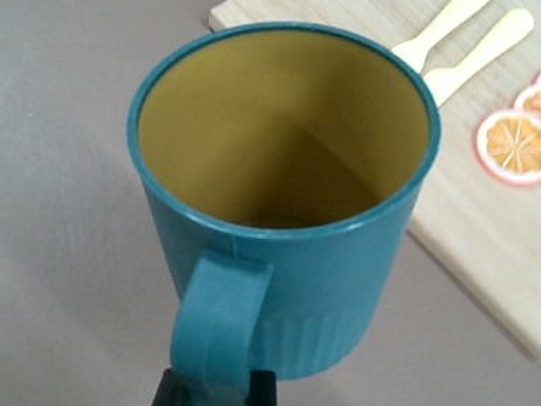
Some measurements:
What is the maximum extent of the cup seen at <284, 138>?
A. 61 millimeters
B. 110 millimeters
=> B. 110 millimeters
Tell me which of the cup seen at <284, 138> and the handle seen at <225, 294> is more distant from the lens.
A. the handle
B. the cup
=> B. the cup
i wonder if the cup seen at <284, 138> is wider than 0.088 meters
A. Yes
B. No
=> B. No
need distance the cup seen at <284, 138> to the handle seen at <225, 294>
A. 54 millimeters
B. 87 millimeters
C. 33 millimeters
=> B. 87 millimeters
